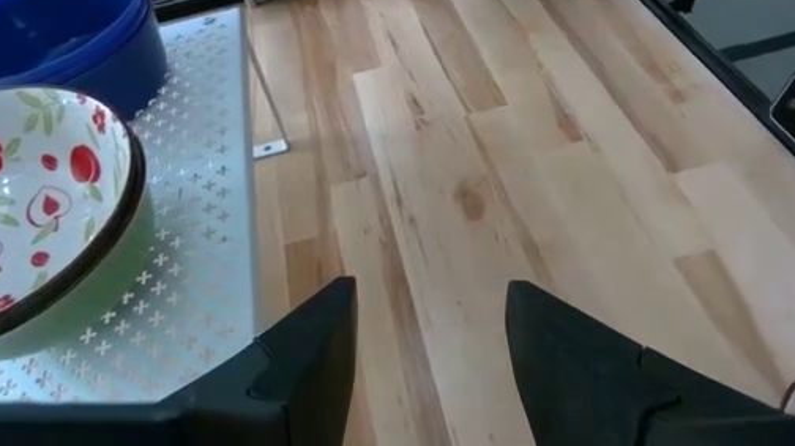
(1) Would lining up on the blue bowl at x=49, y=24 mean heading right?
Options: Yes | No
Solution: No
(2) In the wrist cam view, is the blue bowl at x=49, y=24 up or down from where the gripper points, and by how much?
Options: 62 millimetres down | 62 millimetres up
Solution: 62 millimetres up
(3) Measure the sideways offset of the patterned bowl at x=18, y=166 from the jaws.
Options: 187 millimetres left | 187 millimetres right
Solution: 187 millimetres left
(4) Tell me whether the jaws would still fall short of the blue bowl at x=49, y=24 once pushed 700 millimetres along their axis.
Options: Yes | No
Solution: No
(5) The patterned bowl at x=18, y=166 — how far ahead of the fingertips along the approach axis?
Options: 134 millimetres | 254 millimetres | 483 millimetres
Solution: 134 millimetres
